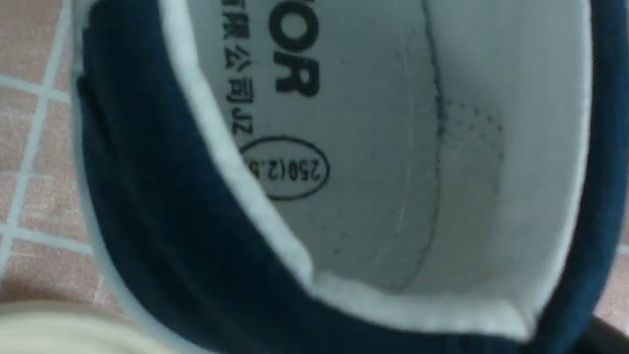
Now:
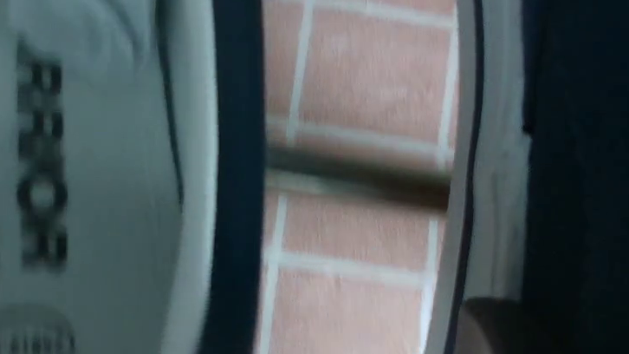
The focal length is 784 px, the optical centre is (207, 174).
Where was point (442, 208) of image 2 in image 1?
hidden
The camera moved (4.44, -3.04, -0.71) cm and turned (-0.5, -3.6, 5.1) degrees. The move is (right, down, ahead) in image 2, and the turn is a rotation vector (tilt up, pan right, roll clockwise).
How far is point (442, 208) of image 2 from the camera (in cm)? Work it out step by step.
In image 1: hidden, so can't triangulate
Depth ≈ 25.2 cm
